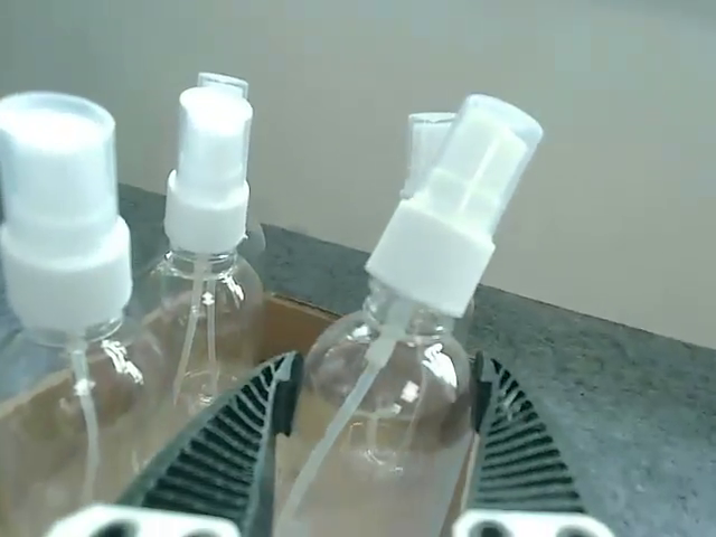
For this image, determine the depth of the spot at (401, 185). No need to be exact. Close to 38 cm.
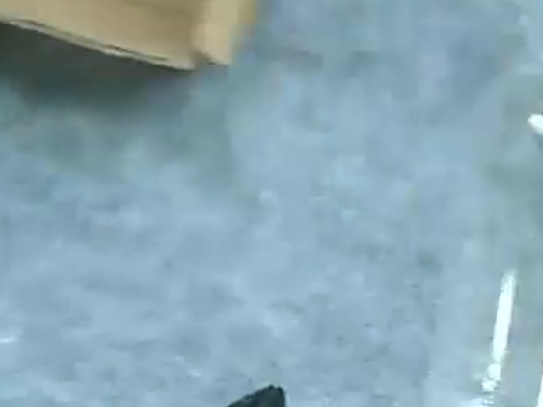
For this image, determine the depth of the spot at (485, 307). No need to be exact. Close to 19 cm.
